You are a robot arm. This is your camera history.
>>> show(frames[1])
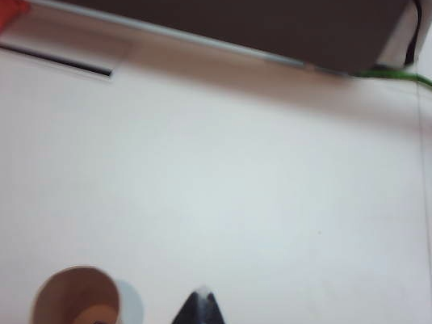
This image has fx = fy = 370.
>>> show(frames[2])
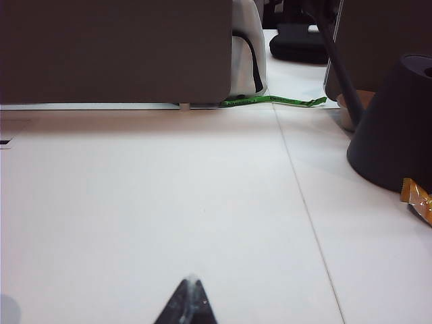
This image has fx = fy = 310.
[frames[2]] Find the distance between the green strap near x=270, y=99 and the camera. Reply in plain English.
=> Depth: 721 mm.
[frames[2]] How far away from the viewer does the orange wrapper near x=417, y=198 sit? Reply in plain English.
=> Looks like 430 mm.
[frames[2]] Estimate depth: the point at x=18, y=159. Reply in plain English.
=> The point at x=18, y=159 sits about 534 mm away.
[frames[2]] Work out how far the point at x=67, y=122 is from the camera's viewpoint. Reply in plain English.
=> Depth: 640 mm.
